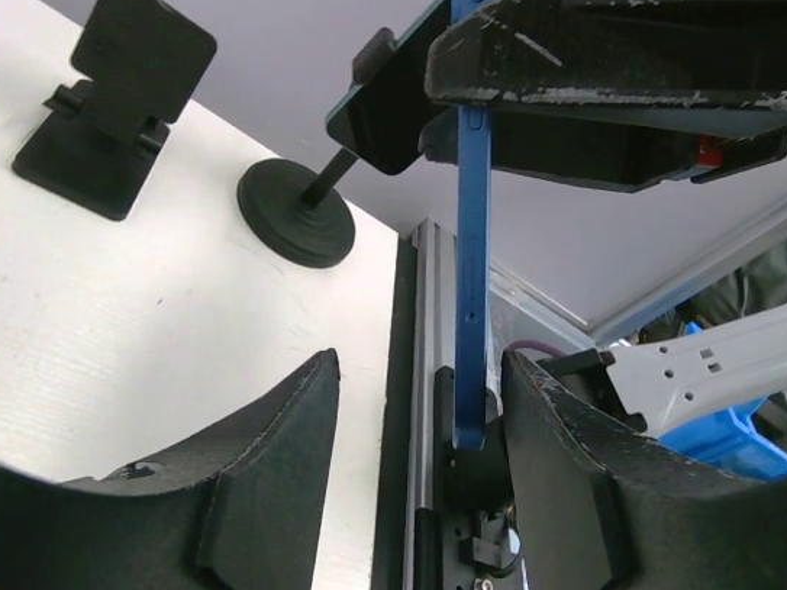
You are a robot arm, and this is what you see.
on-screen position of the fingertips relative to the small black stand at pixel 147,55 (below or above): below
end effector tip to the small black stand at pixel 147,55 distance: 31.4 cm
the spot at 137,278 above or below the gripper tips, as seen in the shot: above
